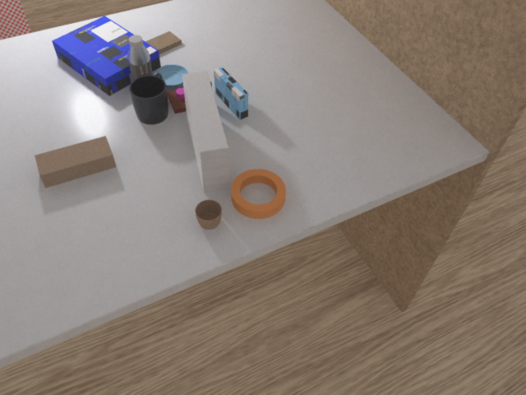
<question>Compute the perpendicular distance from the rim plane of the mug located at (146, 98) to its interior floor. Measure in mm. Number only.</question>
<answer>78</answer>
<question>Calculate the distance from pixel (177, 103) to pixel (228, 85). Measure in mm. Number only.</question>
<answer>131</answer>
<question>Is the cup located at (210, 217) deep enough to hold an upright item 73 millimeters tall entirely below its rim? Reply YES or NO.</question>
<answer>NO</answer>
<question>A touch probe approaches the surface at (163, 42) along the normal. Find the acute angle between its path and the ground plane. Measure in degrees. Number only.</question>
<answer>89</answer>
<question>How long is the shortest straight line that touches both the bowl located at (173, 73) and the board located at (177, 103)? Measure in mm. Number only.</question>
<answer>12</answer>
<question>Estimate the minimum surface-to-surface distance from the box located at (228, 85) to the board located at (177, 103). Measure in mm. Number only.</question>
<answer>64</answer>
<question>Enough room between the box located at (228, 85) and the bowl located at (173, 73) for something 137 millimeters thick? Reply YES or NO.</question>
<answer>NO</answer>
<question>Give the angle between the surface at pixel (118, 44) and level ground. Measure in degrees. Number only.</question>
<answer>0</answer>
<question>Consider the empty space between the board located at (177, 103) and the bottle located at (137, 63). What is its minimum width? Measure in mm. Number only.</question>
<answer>48</answer>
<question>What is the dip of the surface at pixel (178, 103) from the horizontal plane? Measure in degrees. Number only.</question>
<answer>1</answer>
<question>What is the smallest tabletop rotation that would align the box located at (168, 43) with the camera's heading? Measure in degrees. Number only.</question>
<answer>46</answer>
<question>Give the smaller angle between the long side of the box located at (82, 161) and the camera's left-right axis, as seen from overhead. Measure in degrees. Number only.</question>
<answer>25</answer>
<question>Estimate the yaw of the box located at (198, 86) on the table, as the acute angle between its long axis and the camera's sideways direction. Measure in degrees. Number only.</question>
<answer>76</answer>
